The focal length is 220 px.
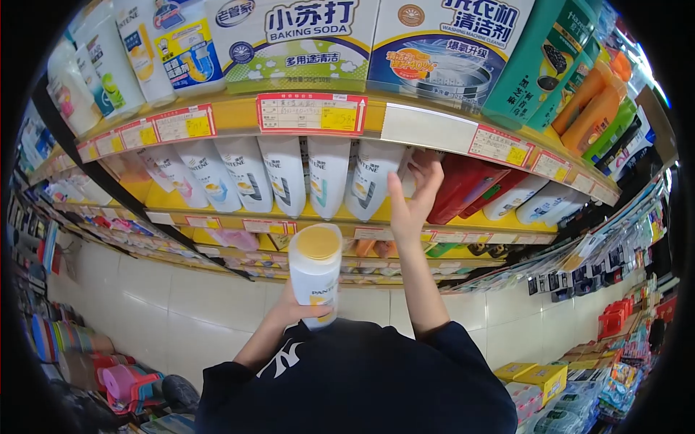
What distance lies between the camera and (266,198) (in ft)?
1.236

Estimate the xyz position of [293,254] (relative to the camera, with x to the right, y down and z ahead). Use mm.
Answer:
(-52, 33, 221)

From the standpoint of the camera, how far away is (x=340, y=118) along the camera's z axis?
0.178 m

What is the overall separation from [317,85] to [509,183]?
336 mm

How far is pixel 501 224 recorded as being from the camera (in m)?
0.419

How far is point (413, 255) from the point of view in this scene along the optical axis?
0.301m

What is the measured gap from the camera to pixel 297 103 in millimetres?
166

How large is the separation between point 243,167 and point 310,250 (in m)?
0.167

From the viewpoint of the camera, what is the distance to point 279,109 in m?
0.170

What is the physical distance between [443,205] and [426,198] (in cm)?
12.8

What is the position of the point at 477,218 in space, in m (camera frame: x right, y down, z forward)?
(0.301, -0.009, 0.439)

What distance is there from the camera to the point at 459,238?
44.7cm

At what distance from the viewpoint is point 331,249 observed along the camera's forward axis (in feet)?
0.743

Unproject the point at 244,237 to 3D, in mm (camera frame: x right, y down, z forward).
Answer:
(-268, 41, 551)

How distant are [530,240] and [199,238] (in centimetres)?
105.0

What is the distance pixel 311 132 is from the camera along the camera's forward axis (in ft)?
0.620
